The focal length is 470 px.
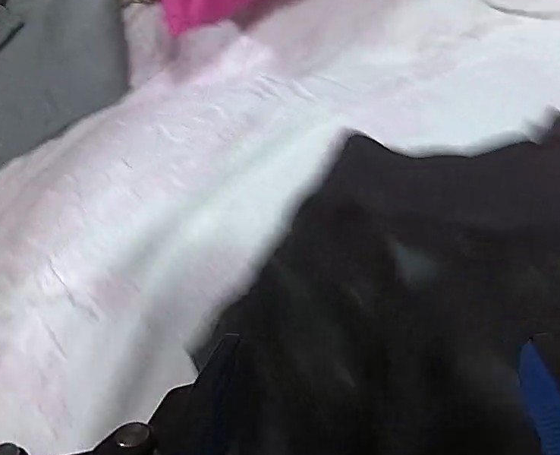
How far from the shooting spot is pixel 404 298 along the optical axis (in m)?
0.195

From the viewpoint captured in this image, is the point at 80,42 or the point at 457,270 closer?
the point at 457,270

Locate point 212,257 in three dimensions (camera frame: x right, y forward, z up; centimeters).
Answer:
(-4.2, 28.5, -1.8)

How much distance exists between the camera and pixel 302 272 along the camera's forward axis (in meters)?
0.213

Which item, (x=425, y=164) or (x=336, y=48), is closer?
(x=425, y=164)

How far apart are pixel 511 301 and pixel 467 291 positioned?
0.021 metres

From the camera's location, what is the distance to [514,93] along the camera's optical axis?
1.187 feet

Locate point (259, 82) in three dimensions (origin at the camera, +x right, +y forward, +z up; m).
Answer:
(-0.023, 0.441, 0.140)

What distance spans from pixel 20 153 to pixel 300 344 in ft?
1.278

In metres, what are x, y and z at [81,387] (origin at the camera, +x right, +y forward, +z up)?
(-0.119, 0.242, -0.090)

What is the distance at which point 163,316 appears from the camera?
0.864 feet

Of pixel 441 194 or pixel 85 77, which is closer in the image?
pixel 441 194

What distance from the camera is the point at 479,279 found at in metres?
0.194

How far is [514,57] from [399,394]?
0.398 meters

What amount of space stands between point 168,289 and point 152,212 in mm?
72

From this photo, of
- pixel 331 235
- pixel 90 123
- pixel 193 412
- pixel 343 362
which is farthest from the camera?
pixel 90 123

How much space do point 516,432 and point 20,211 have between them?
0.398m

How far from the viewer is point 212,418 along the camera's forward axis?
0.085 m

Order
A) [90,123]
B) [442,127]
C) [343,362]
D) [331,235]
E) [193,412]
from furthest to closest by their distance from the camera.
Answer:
[90,123] → [442,127] → [331,235] → [343,362] → [193,412]

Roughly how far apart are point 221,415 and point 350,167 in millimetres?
193

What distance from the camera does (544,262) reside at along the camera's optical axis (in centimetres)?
19.2

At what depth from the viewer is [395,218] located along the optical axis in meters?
0.225

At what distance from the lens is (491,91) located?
370 mm
